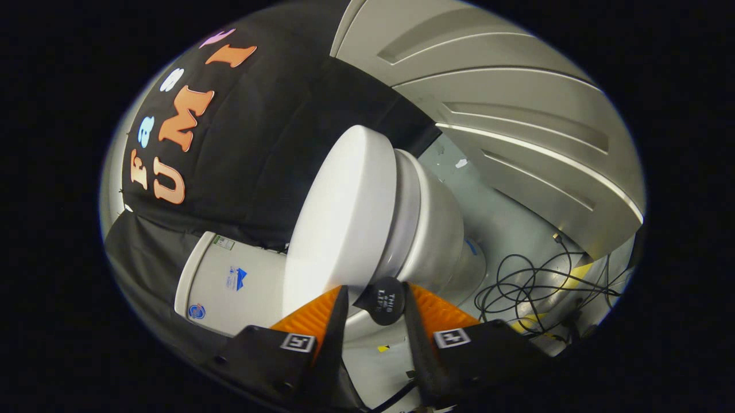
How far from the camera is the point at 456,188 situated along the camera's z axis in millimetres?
613

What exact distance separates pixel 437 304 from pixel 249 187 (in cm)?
121.5

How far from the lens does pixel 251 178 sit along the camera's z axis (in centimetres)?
93.3

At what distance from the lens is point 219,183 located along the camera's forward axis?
867mm

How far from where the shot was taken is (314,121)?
2.782ft

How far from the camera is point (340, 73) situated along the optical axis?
688 mm

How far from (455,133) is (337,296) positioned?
14.15 inches

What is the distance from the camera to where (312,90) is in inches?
28.36

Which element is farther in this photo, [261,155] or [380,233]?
[261,155]

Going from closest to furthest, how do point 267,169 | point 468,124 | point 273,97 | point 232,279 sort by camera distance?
1. point 468,124
2. point 232,279
3. point 273,97
4. point 267,169

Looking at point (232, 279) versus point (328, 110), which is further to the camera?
point (328, 110)

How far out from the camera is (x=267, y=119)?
2.443 ft

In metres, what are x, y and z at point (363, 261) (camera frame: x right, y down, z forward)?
(-0.007, 0.045, 0.137)

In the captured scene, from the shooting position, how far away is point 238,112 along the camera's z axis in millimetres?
643

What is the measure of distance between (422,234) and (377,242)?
0.04 meters

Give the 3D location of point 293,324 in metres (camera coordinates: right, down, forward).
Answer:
(-0.043, 0.072, 0.074)

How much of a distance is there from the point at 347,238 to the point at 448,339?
0.10m

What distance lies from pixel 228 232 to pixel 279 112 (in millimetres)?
1093

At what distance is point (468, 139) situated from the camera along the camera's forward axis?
287 millimetres

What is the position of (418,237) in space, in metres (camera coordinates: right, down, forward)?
(0.038, 0.027, 0.151)

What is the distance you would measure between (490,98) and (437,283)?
0.24 metres

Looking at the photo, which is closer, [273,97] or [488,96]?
[488,96]

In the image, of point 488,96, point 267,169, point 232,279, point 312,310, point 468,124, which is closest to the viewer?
point 312,310
